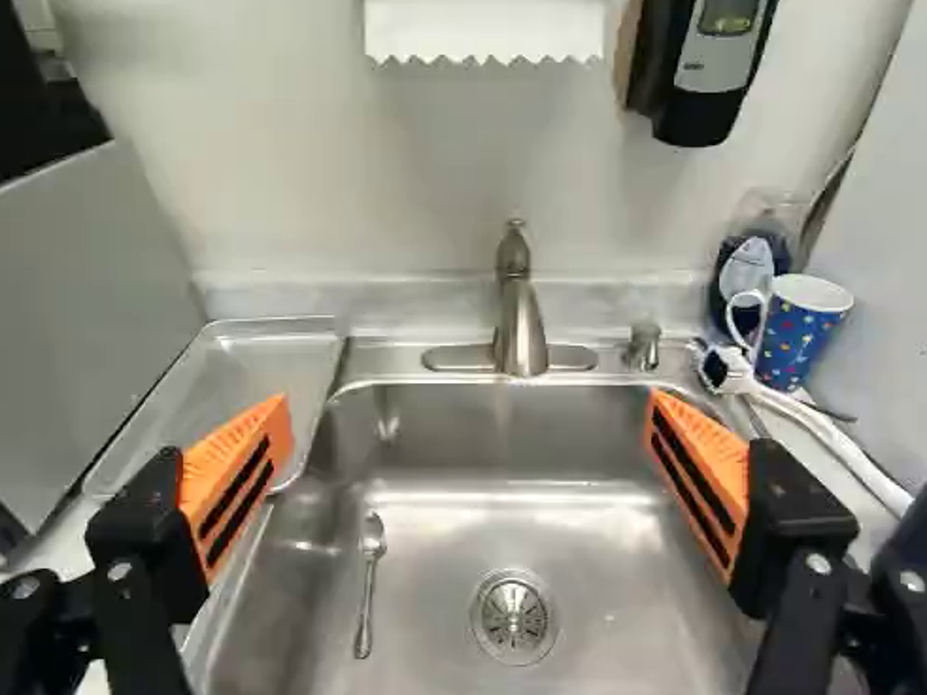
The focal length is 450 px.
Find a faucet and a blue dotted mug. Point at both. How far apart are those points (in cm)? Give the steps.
Faucet: pixel (520, 346), depth ~ 40.4 cm
Blue dotted mug: pixel (807, 308), depth ~ 52.2 cm
Difference across the image ~ 35.1 cm
Depth difference = 52.2 - 40.4 = 11.8 cm
Total distance = sqrt(difference across the image**2 + depth difference**2) = sqrt(35.1**2 + 11.8**2) = 37.0 cm
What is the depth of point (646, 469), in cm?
66.5
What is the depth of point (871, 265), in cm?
51.4
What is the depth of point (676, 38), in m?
0.45
